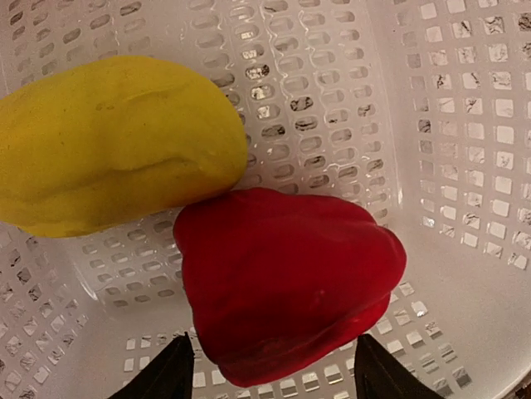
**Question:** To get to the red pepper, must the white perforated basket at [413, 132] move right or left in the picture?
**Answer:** Left

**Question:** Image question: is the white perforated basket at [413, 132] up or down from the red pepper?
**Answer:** Up

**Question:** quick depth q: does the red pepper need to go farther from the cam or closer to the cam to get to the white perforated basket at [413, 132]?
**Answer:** Farther

